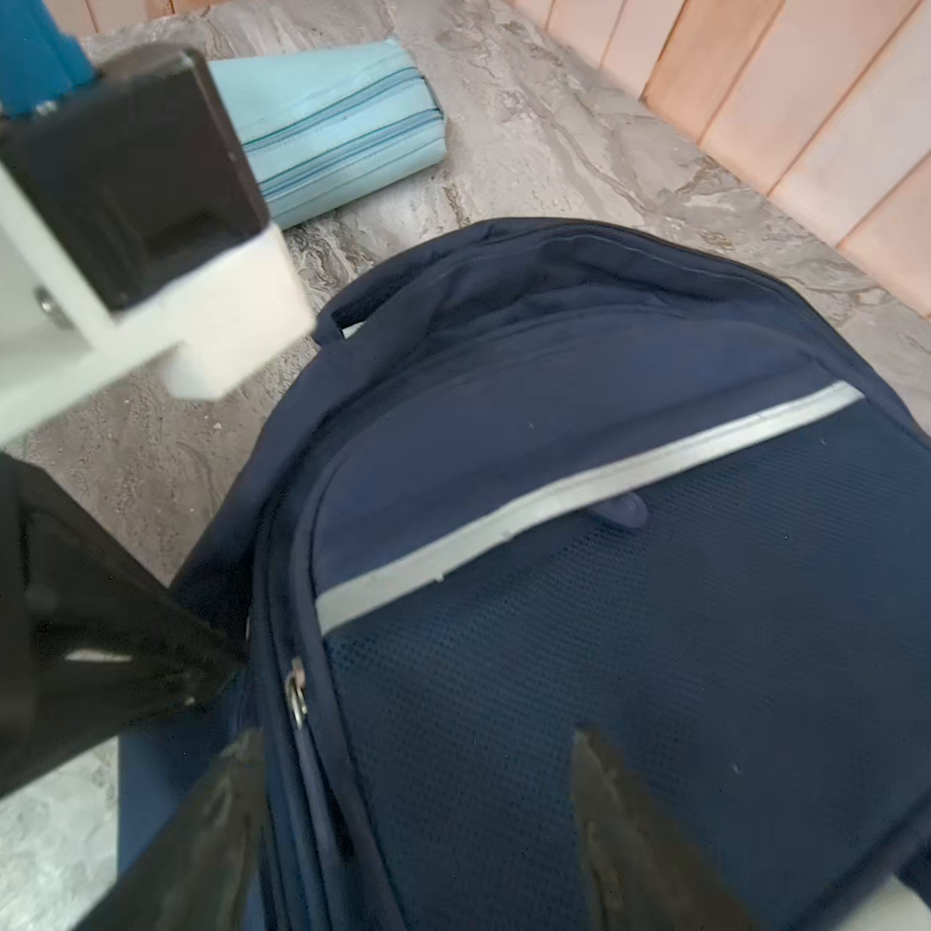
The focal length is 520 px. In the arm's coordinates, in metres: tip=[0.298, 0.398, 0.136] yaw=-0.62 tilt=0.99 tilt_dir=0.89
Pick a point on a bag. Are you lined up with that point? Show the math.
Bag: at (593, 499)
Where the gripper would land if lowered straight down: (394, 758)
Error right in the image ≈ 0.061 m
Error up in the image ≈ 0.067 m
Image right, in the arm's axes = (cos(yaw), sin(yaw)) = (cos(-0.62), sin(-0.62)) = (0.814, -0.581)
Image up, in the arm's axes = (-sin(yaw), cos(yaw)) = (0.581, 0.814)
Move = error right × image right + error up × image up = 0.061 × (0.814, -0.581) + 0.067 × (0.581, 0.814) = (0.089, 0.019) m
Target = tip + move = (0.298, 0.398) + (0.089, 0.019) = (0.387, 0.417) m
Length of the move = √(0.089² + 0.019²) = 0.091 m
Lined up (within 0.02 m)? 0.091 ≥ 0.02, so no
